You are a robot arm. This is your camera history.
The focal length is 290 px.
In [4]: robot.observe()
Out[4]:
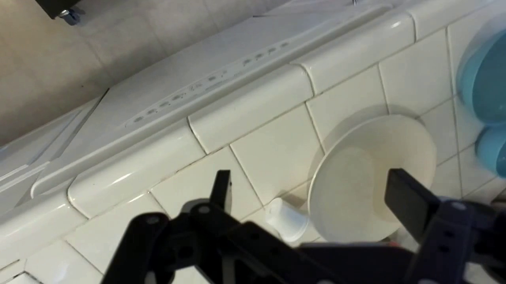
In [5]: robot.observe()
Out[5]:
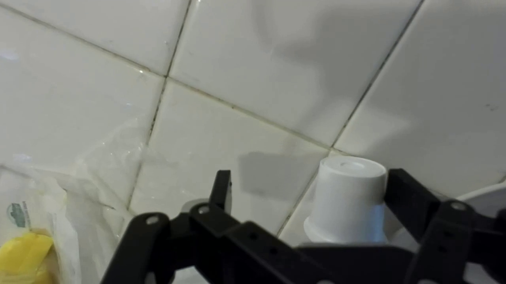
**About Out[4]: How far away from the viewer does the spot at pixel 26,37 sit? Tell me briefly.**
Around 1013 millimeters.

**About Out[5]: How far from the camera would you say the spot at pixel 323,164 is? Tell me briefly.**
Maybe 170 millimeters.

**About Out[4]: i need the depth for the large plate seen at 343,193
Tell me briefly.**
Its depth is about 422 millimeters.

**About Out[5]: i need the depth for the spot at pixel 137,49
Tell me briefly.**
The spot at pixel 137,49 sits about 166 millimeters away.

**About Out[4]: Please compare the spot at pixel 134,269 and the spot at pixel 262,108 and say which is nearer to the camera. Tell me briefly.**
The spot at pixel 134,269, I think.

